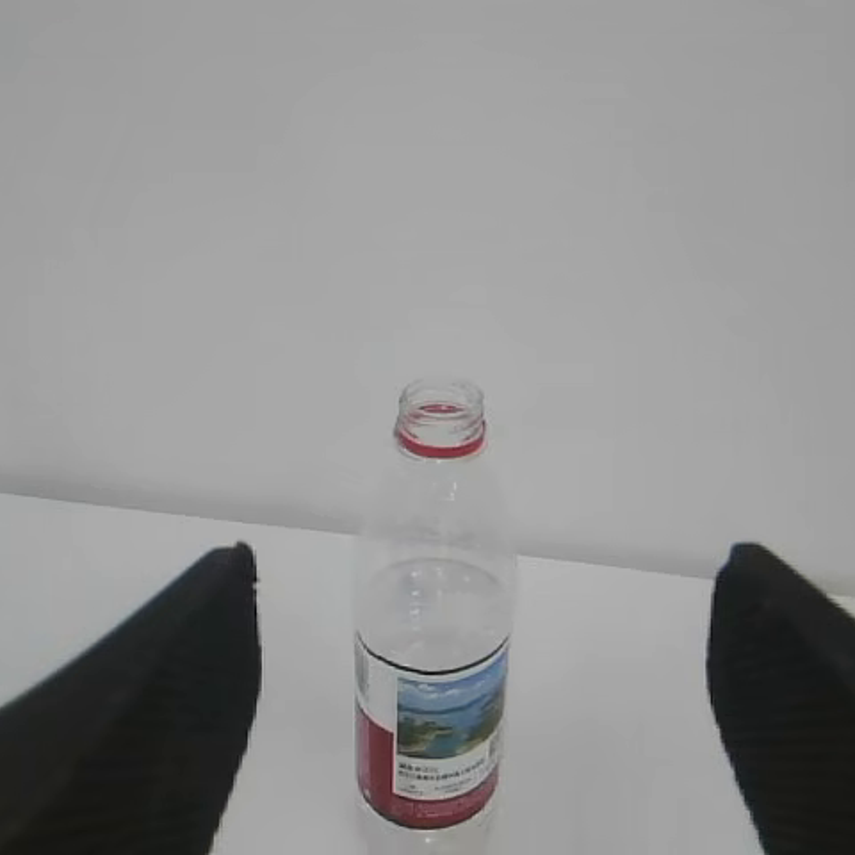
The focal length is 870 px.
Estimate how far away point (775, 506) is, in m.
0.549
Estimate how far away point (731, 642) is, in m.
0.110
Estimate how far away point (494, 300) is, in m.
0.510
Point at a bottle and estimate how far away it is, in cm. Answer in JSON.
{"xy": [435, 574], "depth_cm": 31.8}
